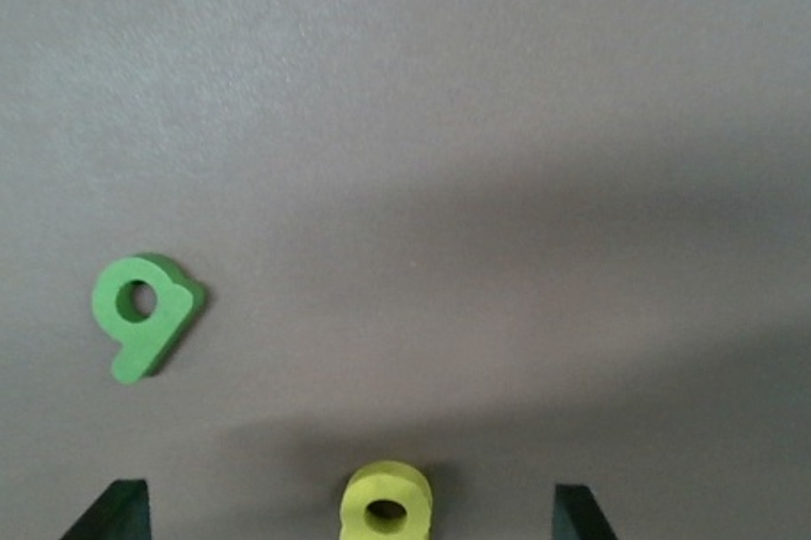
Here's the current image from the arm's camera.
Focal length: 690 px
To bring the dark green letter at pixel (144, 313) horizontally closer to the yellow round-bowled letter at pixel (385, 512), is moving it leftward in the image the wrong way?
Yes
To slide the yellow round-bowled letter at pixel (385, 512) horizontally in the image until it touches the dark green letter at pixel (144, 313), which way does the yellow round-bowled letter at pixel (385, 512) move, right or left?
Left
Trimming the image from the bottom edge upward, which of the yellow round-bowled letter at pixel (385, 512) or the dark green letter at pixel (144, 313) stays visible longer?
The dark green letter
